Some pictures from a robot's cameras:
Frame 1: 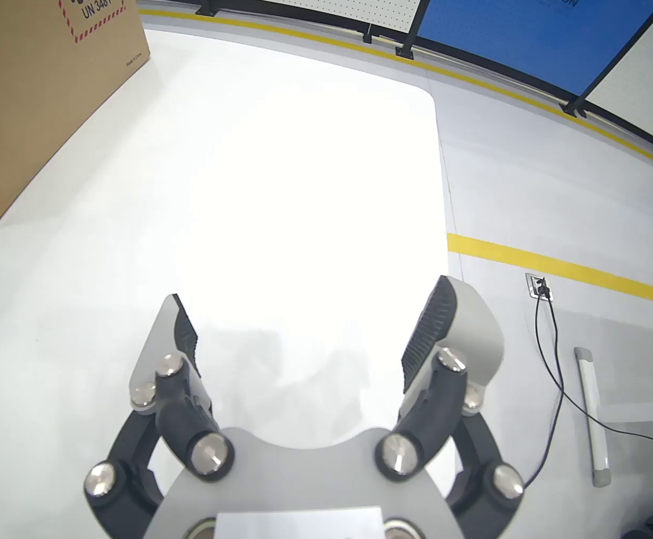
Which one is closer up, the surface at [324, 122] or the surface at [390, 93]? Looks like the surface at [324, 122].
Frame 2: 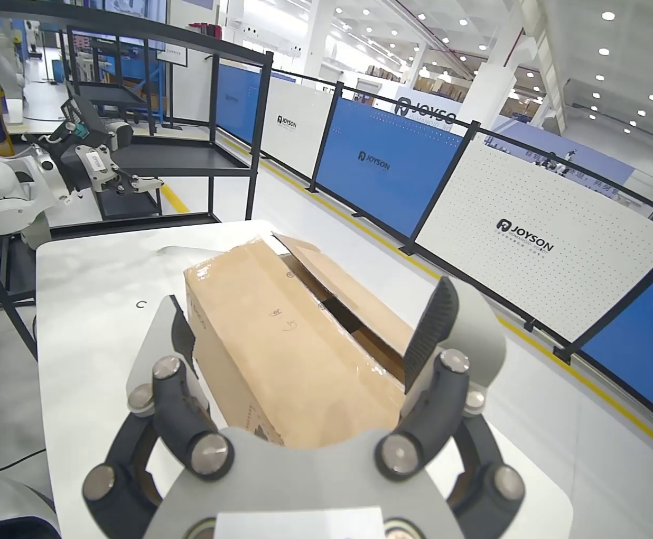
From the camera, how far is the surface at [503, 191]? Looks like 194.5cm.
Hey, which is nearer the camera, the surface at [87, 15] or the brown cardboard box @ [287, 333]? Pretty sure it's the brown cardboard box @ [287, 333].
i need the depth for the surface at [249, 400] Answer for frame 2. Depth: 24.3cm.
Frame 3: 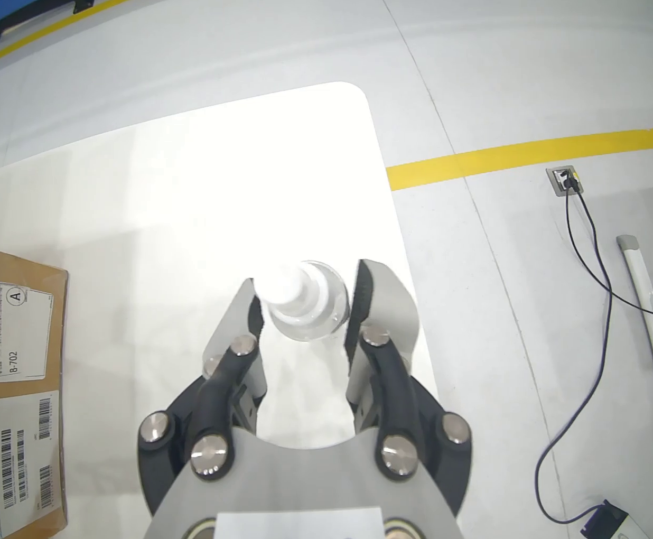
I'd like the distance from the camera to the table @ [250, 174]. That's 24.2cm.
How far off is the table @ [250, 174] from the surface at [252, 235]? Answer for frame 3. 6.3cm
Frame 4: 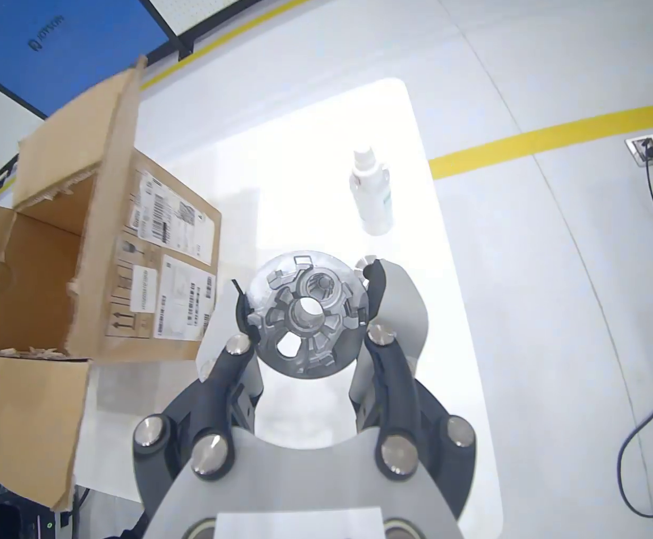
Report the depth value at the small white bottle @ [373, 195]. It's 25.1cm away.
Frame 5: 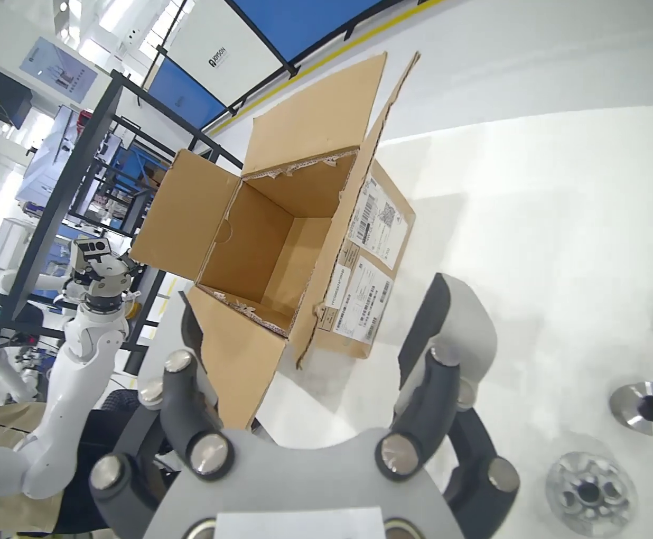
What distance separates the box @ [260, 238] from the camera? Its depth is about 55.3cm.
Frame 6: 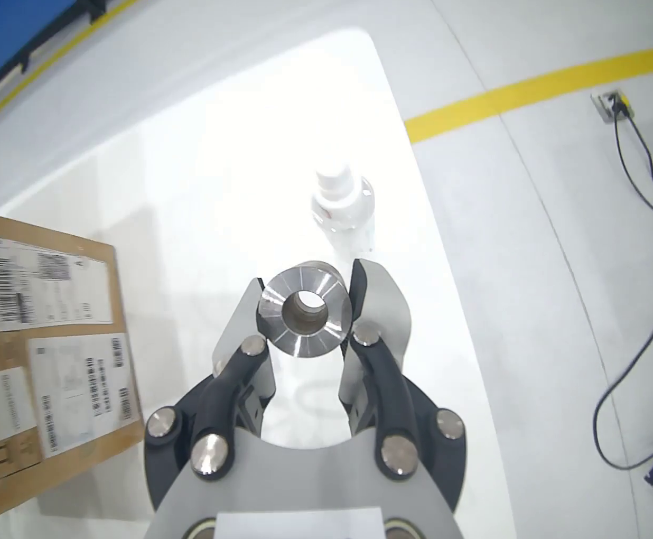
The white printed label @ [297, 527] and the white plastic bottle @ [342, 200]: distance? Somewhere around 12.2cm.
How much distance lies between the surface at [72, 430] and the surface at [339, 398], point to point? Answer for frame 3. My estimate is 22.9cm.
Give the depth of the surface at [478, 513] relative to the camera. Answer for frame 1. Its depth is about 6.1cm.
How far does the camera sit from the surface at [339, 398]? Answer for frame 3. Around 20.1cm.
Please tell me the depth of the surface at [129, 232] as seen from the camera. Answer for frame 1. 21.2cm, roughly.
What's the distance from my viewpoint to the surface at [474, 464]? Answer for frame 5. That's 7.2cm.
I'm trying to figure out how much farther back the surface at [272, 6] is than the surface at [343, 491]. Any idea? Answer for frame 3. About 117.1cm.
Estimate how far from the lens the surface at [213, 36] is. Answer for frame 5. Approximately 250.3cm.
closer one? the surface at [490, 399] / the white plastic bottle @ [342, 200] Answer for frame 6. The white plastic bottle @ [342, 200] is the nearer one.
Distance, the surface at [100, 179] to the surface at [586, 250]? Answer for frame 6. Around 113.9cm.
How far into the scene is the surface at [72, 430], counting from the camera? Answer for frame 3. The surface at [72, 430] sits about 19.4cm away.
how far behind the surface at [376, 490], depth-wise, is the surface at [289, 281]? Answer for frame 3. Looks like 3.3cm.
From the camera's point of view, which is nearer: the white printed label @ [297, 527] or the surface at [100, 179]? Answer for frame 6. Should be the white printed label @ [297, 527].
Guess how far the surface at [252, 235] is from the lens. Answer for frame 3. Its depth is about 22.8cm.
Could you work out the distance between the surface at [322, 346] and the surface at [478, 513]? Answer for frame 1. approx 14.9cm
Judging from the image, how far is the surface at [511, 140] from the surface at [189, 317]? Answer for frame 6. About 103.1cm apart.
